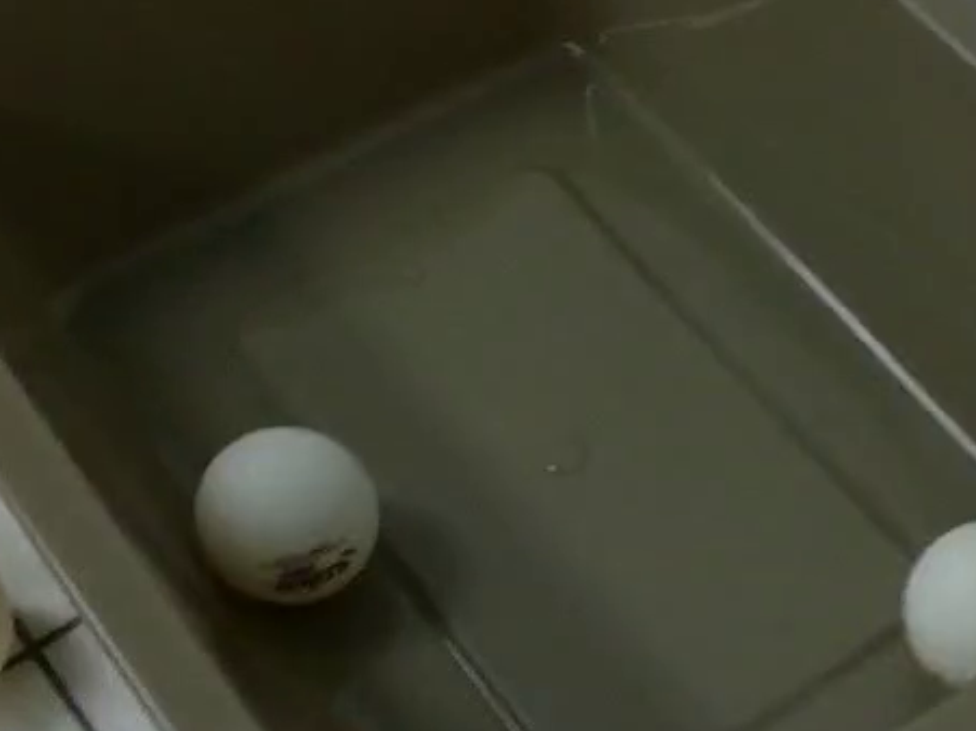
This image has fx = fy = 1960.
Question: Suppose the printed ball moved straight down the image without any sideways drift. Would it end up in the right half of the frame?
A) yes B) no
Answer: B

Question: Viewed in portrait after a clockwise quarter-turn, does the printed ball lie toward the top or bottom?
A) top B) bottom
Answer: A

